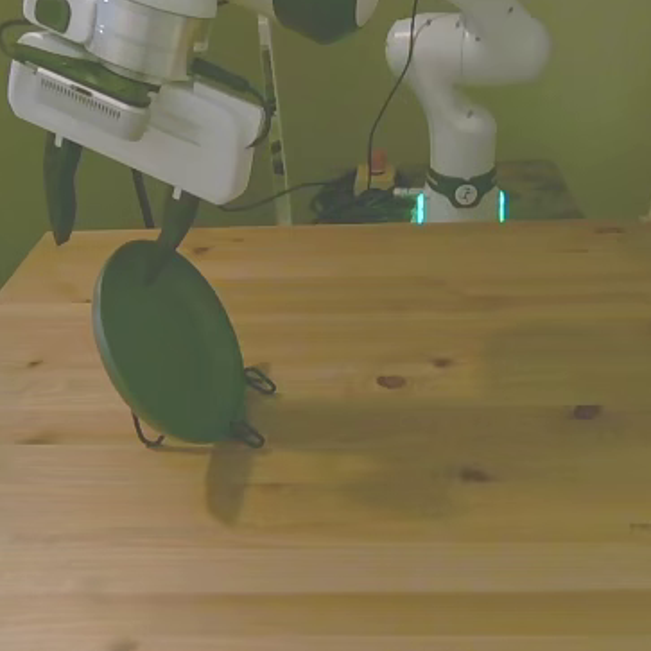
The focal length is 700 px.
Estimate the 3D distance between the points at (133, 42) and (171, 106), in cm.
5.3
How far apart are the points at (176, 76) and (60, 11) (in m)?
0.091
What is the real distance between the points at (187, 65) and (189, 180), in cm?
8.3
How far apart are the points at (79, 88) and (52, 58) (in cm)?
3.1
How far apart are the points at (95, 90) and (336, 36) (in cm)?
18.8
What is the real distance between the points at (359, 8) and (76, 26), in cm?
20.3
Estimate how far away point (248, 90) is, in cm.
50.4
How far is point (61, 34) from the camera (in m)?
0.497
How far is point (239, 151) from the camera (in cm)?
51.5
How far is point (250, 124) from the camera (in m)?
0.513
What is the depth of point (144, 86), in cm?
50.3
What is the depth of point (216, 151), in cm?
51.3
